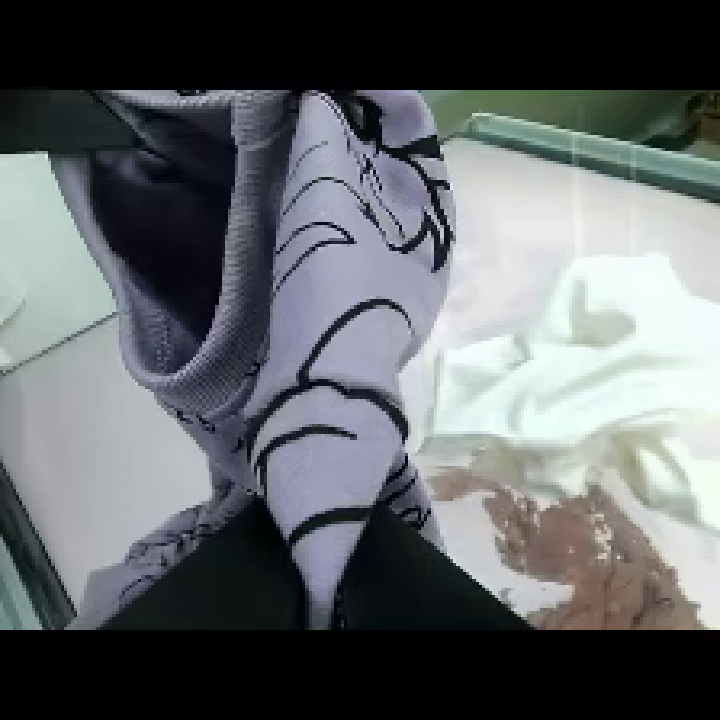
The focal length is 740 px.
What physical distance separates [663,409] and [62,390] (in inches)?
29.42

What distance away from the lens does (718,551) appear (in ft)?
1.921

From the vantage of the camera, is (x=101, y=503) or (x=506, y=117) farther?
(x=506, y=117)

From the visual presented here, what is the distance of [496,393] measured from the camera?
695mm

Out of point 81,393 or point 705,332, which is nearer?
point 705,332

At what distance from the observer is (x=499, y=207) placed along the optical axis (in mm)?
1125

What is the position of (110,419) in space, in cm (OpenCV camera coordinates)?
(-25.4, 2.5, 93.1)

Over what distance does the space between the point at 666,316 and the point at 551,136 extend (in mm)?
711

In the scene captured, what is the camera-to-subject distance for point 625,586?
573 mm

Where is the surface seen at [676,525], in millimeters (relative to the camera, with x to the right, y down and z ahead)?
(302, 104, 613)

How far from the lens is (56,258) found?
3.507 feet

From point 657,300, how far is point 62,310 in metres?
0.814

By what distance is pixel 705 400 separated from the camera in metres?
0.641

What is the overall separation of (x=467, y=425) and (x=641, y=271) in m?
0.220

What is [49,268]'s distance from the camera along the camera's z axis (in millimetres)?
1069

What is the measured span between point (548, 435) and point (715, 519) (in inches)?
5.69

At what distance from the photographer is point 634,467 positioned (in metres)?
0.646

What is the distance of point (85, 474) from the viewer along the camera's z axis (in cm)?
85.6

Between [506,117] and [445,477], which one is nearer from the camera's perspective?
[445,477]

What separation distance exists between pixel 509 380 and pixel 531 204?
0.522 m

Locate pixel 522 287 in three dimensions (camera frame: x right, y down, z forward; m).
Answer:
(0.267, -0.143, 0.937)
